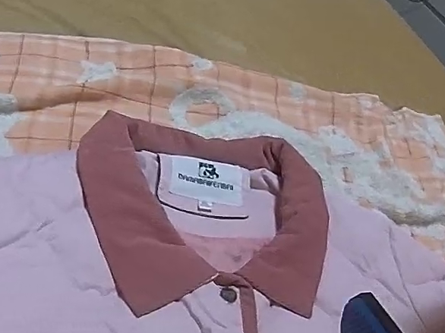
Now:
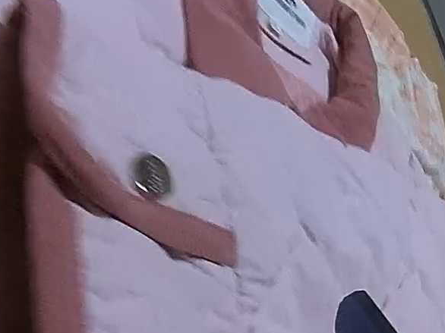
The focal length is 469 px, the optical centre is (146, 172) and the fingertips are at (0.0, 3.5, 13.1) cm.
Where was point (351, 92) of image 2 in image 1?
[287, 224]
